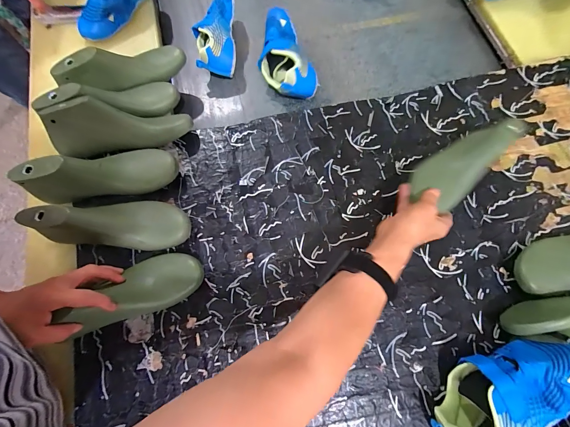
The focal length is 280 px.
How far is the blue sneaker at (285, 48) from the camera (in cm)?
61.8
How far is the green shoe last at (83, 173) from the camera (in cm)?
46.2
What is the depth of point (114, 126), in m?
0.460
